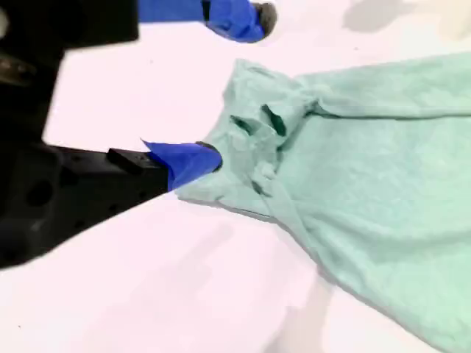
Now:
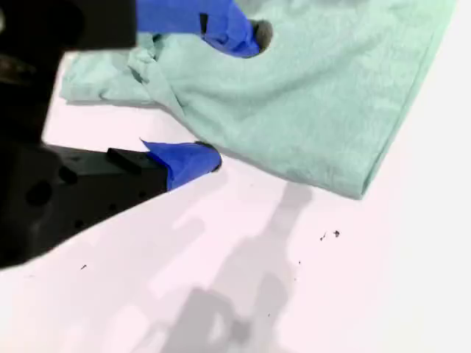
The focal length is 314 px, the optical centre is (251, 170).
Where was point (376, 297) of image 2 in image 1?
out of view
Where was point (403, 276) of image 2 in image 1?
out of view
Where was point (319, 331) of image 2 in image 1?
out of view
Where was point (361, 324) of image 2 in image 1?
out of view
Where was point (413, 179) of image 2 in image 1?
out of view
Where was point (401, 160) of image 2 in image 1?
out of view
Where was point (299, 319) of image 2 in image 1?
out of view
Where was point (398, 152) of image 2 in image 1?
out of view
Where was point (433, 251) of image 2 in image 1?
out of view
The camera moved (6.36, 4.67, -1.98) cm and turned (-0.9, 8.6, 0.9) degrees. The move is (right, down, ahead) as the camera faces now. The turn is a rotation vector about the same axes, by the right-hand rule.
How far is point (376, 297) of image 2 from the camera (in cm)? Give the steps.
In image 1: out of view, so can't triangulate
Estimated depth ≈ 13.8 cm
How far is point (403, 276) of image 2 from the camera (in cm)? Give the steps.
In image 1: out of view, so can't triangulate
Estimated depth ≈ 13.6 cm
